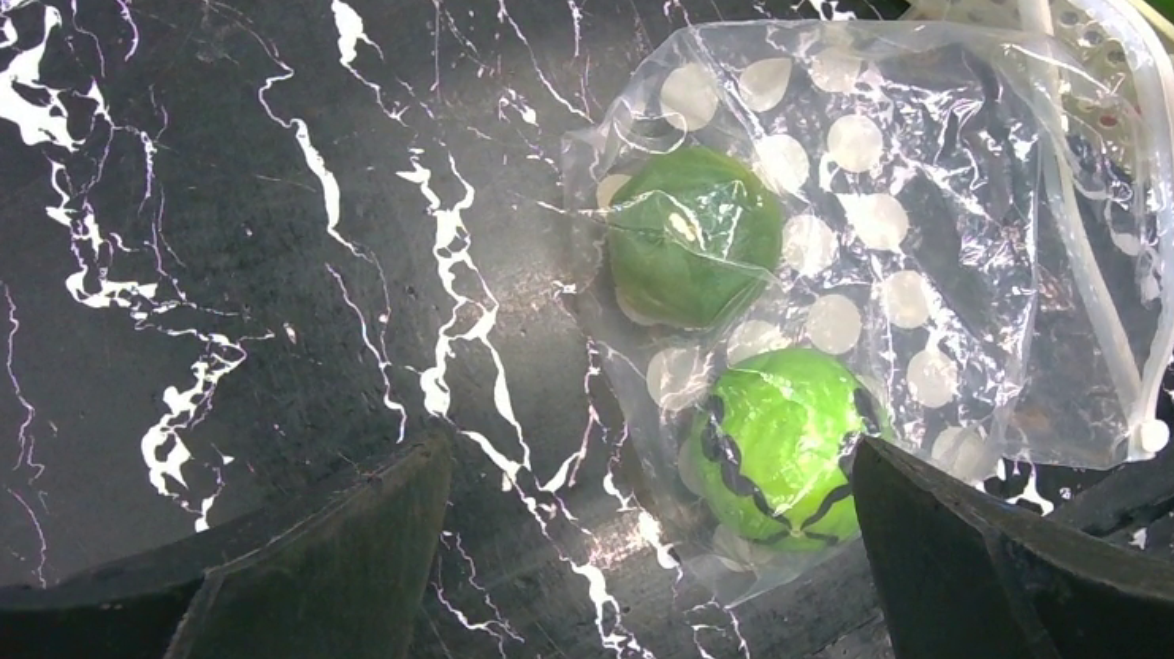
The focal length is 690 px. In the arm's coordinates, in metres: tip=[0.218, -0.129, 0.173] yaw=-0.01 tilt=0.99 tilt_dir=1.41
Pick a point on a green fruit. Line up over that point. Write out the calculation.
Green fruit: at (697, 217)
Where the gripper would land: (572, 440)
Error right in the picture: about 0.039 m
Error up in the picture: about 0.085 m
Picture right, in the arm's axes = (cos(yaw), sin(yaw)) = (cos(-0.01), sin(-0.01)) = (1.000, -0.010)
Picture up, in the arm's axes = (-sin(yaw), cos(yaw)) = (0.010, 1.000)
Move = error right * picture right + error up * picture up = 0.039 * (1.000, -0.010) + 0.085 * (0.010, 1.000) = (0.040, 0.085) m
Target = tip + move = (0.218, -0.129) + (0.040, 0.085) = (0.258, -0.044) m
Length of the move = sqrt(0.040^2 + 0.085^2) = 0.094 m
Lined up before moving (within 0.02 m)? 0.094 >= 0.02, so no
